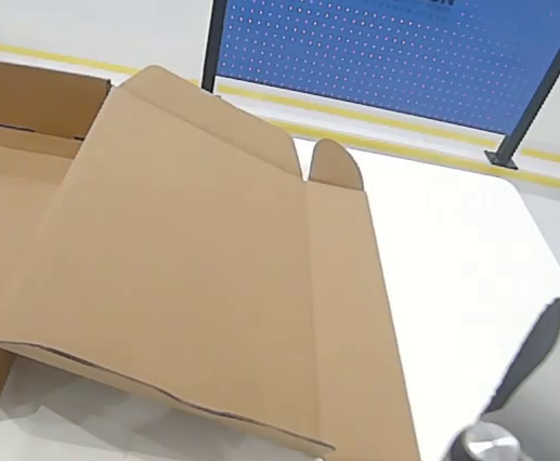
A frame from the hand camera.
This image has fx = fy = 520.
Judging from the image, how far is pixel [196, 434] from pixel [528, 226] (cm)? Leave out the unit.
43.4

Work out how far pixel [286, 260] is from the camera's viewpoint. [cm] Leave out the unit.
41.0

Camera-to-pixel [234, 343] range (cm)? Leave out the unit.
30.5

